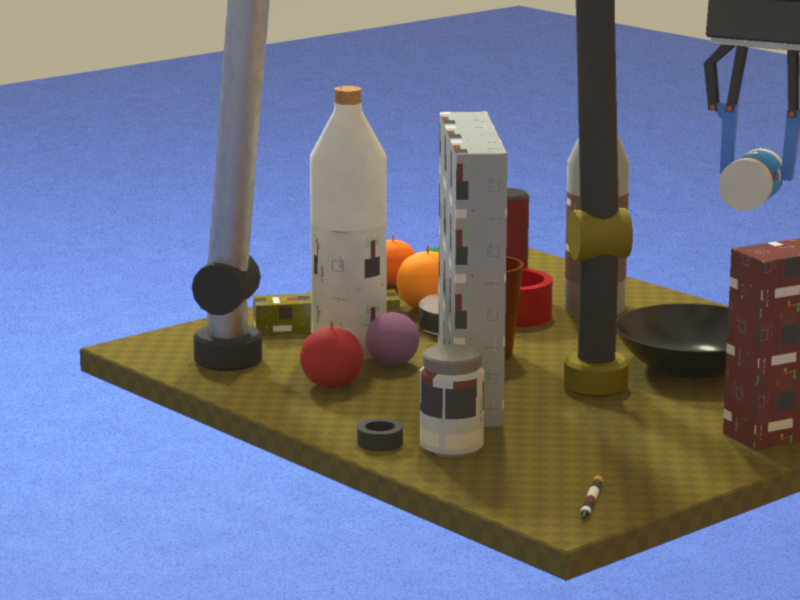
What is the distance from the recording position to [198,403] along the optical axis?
2518 mm

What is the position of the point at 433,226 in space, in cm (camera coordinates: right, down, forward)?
(8.4, -18.4, 571.8)

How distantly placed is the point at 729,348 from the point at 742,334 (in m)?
0.030

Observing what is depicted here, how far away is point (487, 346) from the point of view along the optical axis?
2.399 meters

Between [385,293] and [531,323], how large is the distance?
0.212 meters

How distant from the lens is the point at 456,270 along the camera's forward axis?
2.372m

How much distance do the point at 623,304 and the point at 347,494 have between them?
1273 millimetres

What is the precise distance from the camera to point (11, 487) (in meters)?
4.025

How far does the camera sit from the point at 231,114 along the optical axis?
99.41 inches

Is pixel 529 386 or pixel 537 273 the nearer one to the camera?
pixel 529 386

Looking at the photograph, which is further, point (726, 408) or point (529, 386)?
point (529, 386)

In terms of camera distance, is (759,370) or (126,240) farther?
(126,240)

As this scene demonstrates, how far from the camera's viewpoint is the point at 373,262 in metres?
2.618

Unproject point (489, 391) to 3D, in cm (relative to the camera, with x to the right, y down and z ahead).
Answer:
(9.5, 9.7, 241.4)

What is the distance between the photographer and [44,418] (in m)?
4.366

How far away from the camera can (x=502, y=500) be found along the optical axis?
7.309 ft

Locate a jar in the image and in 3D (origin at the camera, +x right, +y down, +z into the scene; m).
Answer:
[452,400], at (0.053, 0.102, 2.315)

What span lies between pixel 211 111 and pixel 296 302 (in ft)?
14.269
